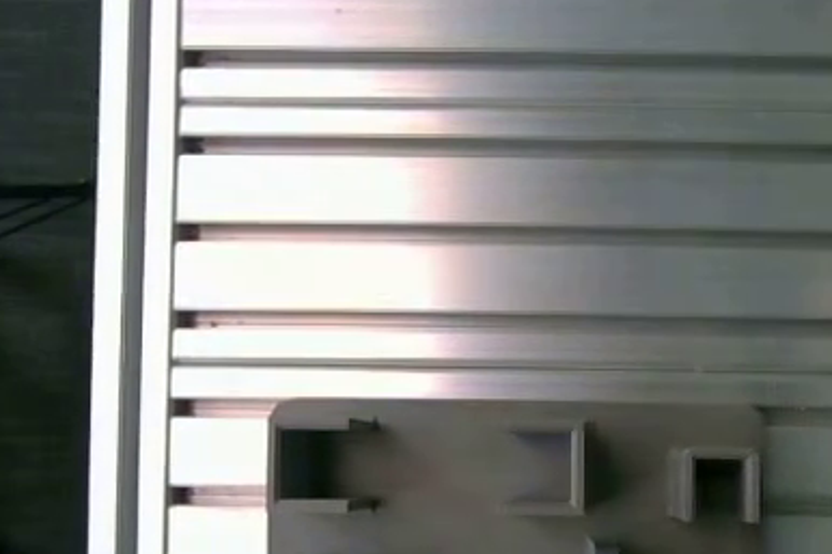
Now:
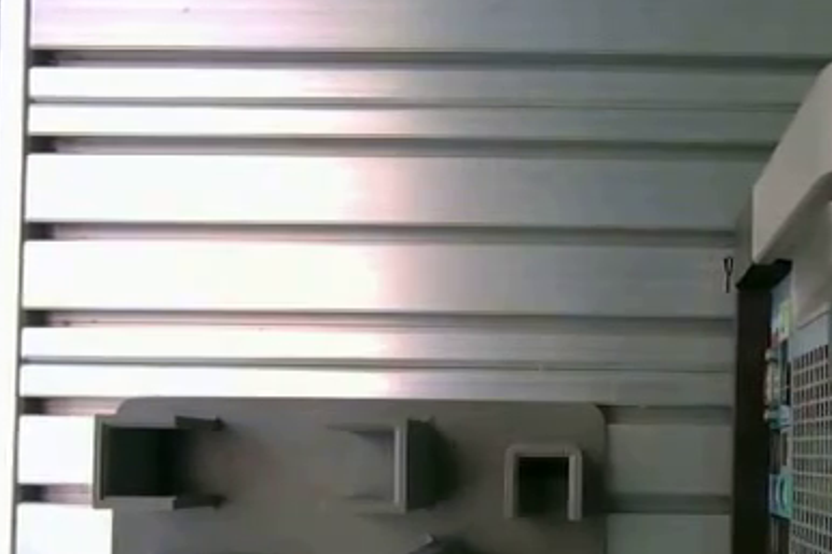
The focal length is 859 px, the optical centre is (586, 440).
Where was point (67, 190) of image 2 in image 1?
[220, 191]
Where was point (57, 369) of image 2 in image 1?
[209, 371]
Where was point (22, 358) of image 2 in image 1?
[174, 360]
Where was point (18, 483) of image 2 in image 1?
[169, 486]
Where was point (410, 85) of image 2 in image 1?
[564, 86]
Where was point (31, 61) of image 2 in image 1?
[182, 62]
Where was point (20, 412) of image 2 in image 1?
[171, 414]
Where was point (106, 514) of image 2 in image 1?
[261, 516]
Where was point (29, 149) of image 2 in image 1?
[180, 150]
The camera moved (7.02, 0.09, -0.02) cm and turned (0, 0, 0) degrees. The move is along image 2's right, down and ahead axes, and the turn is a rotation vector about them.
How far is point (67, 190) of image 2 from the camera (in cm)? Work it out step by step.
Same point in image 1: (220, 191)
Lens distortion: small
Without the rotation = (220, 191) rotated by (0, 0, 0) degrees = (220, 191)
Parallax in x = 220 - 67 = 153 px
Pixels from centre = 220 - 586 = -366 px
Depth = (focal length * move right - pixels from centre * move ahead) / parallax = (859 * 7.02 - (-366) * (-0.02)) / 153 = (6030.18 - 7.32) / 153 = 6022.86 / 153 = 39.4 cm
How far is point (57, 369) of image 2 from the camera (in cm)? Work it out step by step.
Same point in image 1: (209, 371)
Lens distortion: small
Without the rotation = (209, 371) rotated by (0, 0, 0) degrees = (209, 371)
Parallax in x = 209 - 57 = 152 px
Pixels from centre = 209 - 586 = -377 px
Depth = (focal length * move right - pixels from centre * move ahead) / parallax = (859 * 7.02 - (-377) * (-0.02)) / 152 = (6030.18 - 7.54) / 152 = 6022.64 / 152 = 39.6 cm
